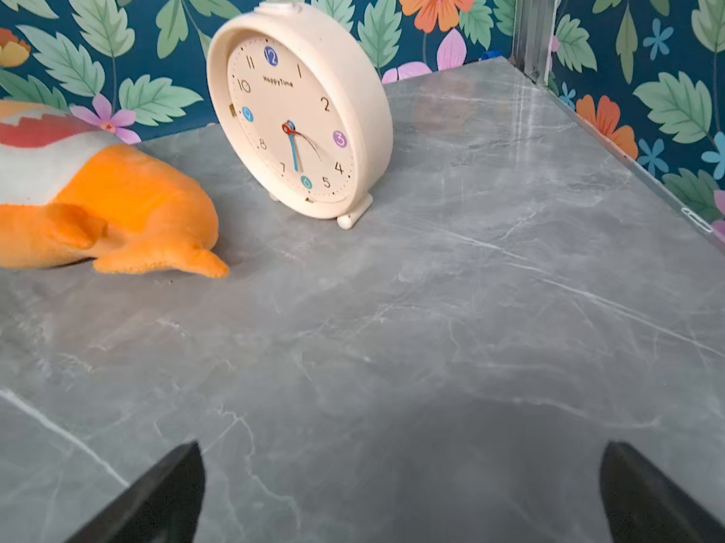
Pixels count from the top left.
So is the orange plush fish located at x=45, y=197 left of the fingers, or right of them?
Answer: left
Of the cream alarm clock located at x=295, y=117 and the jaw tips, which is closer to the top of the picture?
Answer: the cream alarm clock located at x=295, y=117
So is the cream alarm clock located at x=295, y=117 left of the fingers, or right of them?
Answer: left
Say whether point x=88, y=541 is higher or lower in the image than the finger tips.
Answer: lower
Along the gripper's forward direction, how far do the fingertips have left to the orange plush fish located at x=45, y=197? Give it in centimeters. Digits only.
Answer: 16.1
